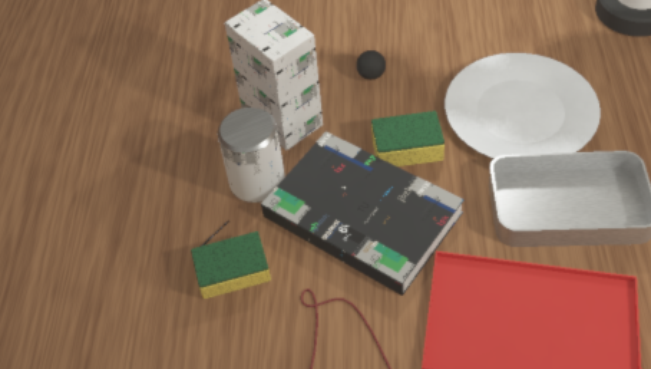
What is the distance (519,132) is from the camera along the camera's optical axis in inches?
46.17

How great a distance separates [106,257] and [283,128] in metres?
0.282

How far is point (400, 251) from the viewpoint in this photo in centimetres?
104.4

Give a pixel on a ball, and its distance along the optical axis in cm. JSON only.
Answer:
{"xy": [370, 65], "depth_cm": 122.2}

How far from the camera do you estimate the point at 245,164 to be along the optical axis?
3.499ft

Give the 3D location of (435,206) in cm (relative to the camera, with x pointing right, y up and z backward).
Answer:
(13.4, -2.6, -108.1)

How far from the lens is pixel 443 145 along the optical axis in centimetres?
113.2

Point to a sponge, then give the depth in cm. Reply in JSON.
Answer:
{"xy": [230, 264], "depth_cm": 104.1}

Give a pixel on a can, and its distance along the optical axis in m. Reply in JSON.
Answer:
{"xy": [251, 152], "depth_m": 1.050}

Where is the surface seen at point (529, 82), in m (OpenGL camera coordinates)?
(0.284, 0.142, -1.226)

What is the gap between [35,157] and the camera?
1206mm

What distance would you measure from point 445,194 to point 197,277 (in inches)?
12.62

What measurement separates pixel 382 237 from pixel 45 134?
0.520 meters

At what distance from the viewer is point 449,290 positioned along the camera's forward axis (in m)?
1.037

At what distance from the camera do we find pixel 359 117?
1.213 metres

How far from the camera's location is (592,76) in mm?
1231

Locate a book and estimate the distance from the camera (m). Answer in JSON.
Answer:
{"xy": [363, 211], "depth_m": 1.082}
